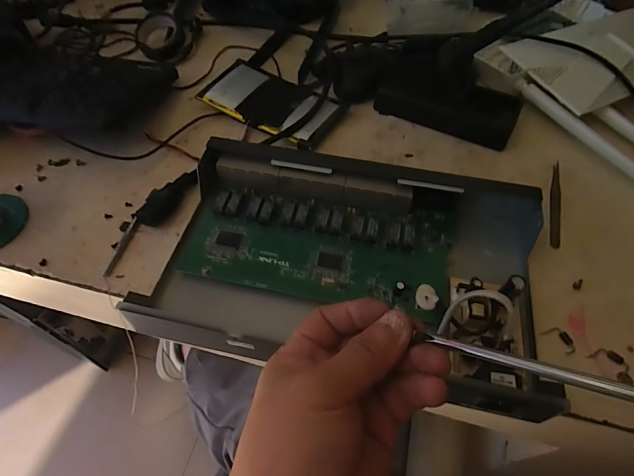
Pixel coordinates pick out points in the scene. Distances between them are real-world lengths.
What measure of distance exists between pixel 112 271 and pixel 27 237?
0.09 meters

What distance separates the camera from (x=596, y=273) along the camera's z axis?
1.055ft

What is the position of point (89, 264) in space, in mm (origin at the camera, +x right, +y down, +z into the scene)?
(-192, 22, 327)

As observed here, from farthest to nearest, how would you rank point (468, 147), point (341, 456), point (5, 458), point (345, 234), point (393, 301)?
1. point (5, 458)
2. point (468, 147)
3. point (345, 234)
4. point (393, 301)
5. point (341, 456)

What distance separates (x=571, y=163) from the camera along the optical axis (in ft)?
1.26

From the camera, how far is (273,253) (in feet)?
1.06

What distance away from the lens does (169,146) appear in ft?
1.32

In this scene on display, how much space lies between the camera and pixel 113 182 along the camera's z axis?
374 mm

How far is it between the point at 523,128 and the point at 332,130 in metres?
0.21

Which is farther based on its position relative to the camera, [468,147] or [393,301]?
[468,147]

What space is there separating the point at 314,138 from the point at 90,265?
0.24 meters

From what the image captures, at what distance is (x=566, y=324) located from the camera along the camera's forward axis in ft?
0.97

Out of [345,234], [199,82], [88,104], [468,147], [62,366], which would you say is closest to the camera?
[345,234]

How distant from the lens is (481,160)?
15.76 inches

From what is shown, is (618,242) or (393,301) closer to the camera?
(393,301)

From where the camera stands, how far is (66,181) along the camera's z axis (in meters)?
0.38

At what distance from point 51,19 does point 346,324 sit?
1.860 ft

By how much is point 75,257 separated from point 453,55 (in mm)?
395

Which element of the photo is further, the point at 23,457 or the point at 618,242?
the point at 23,457

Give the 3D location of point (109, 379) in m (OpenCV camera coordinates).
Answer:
(-0.523, 0.356, 0.975)

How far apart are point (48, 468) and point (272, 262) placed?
0.95 metres

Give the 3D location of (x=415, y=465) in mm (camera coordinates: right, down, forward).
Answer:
(206, 474, 811)

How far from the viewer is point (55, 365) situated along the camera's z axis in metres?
1.03
